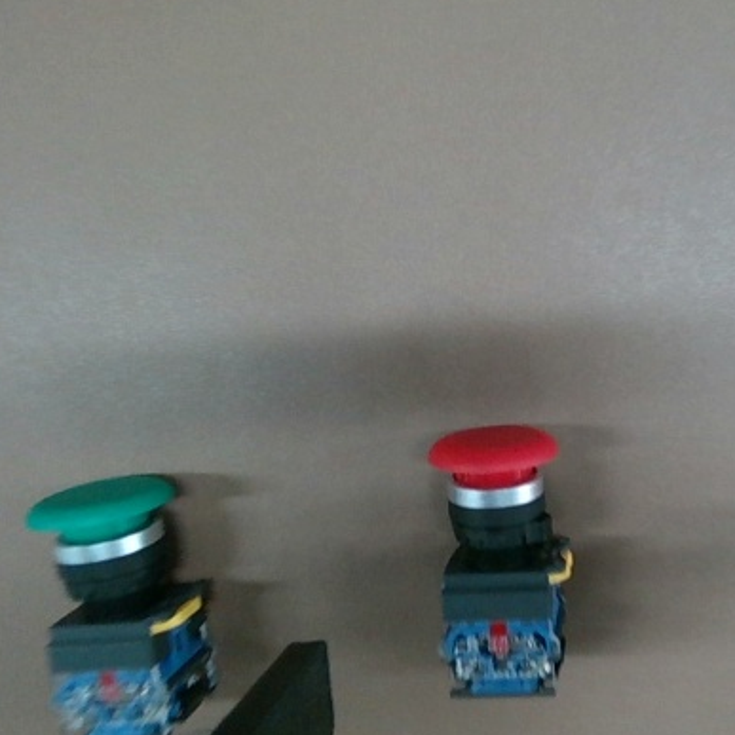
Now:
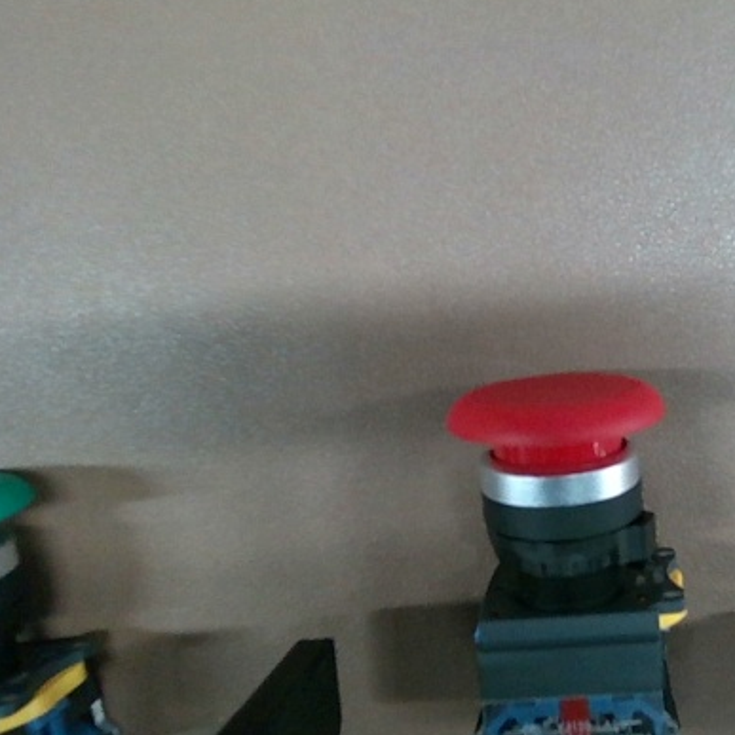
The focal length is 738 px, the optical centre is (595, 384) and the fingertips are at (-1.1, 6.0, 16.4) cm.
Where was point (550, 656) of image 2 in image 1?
[484, 597]
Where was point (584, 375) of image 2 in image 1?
[512, 426]
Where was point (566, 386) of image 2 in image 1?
[501, 434]
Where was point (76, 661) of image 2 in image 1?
[196, 595]
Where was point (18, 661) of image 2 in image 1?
[163, 593]
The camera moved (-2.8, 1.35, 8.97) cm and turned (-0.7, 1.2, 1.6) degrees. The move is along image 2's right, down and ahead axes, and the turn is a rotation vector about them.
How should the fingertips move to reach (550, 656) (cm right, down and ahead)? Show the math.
Same point in image 1: (484, 597)
Lens distortion: small
Corrected for the turn = (484, 597) rotated by (0.7, -1.2, -1.6) degrees = (474, 591)
Parallax in x = 474 - 550 = -76 px
Pixels from centre = 474 - 595 = -121 px
Depth = (focal length × move right - pixels from centre × move ahead) / parallax = (738 × (-2.8) - (-121) × 8.97) / (-76) = (-2066.4 - (-1085.37)) / (-76) = -981.03 / (-76) = 12.9 cm
Right of the camera = (x - centre x) × depth / focal length = (550 - 595) × 12.9 / 738 = -0.8 cm
Down from the camera = (y - centre y) × depth / focal length = (656 - 384) × 12.9 / 738 = 4.8 cm
From the fingertips = (right, down, depth) - fingertips = (-0.8, 4.8, 12.9) - (-1.1, 6.0, 16.4) = (0.3, -1.2, -3.5) cm
If I closed now, would that point be between the fingertips? maybe
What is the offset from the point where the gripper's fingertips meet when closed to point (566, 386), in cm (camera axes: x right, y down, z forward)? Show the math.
Same point in image 1: (501, 434)
Lens distortion: small
Corrected for the turn = (501, 434) rotated by (0.7, -1.2, -1.6) degrees = (487, 428)
Parallax in x = 487 - 566 = -79 px
Pixels from centre = 487 - 595 = -108 px
Depth = (focal length × move right - pixels from centre × move ahead) / parallax = (738 × (-2.8) - (-108) × 8.97) / (-79) = (-2066.4 - (-968.76)) / (-79) = -1097.64 / (-79) = 13.9 cm
Right of the camera = (x - centre x) × depth / focal length = (566 - 595) × 13.9 / 738 = -0.5 cm
Down from the camera = (y - centre y) × depth / focal length = (386 - 384) × 13.9 / 738 = 0.0 cm
From the fingertips = (right, down, depth) - fingertips = (-0.5, 0.0, 13.9) - (-1.1, 6.0, 16.4) = (0.6, -6.0, -2.5) cm
If I closed now, would that point be between the fingertips? no
